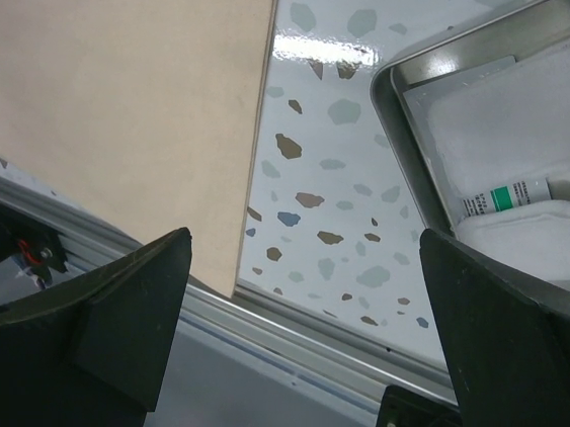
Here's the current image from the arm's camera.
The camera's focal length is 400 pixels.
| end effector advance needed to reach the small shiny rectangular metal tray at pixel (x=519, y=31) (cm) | 7 |
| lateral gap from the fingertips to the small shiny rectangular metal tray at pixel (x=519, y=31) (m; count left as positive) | -0.09 |
